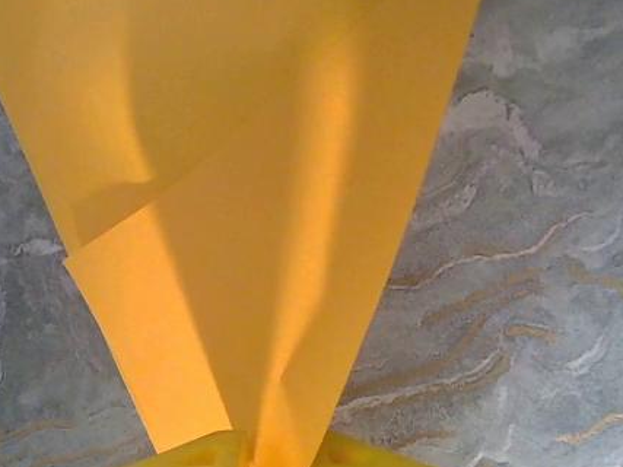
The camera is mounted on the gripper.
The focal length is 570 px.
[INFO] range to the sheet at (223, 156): 11 centimetres
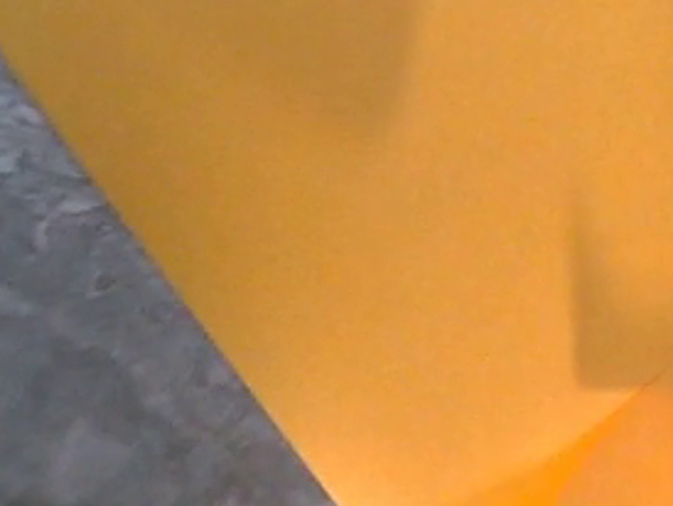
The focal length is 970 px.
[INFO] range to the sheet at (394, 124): 12 centimetres
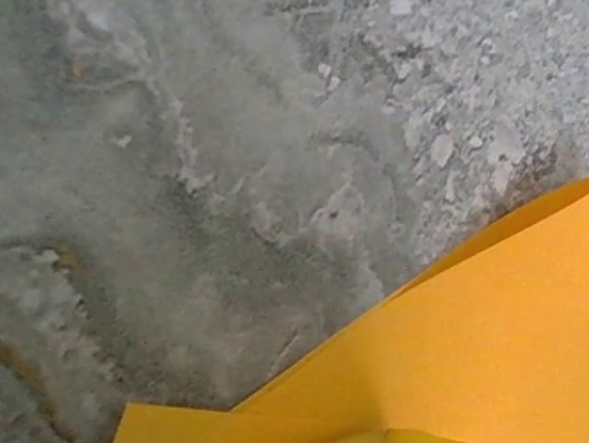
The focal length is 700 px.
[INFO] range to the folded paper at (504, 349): 10 centimetres
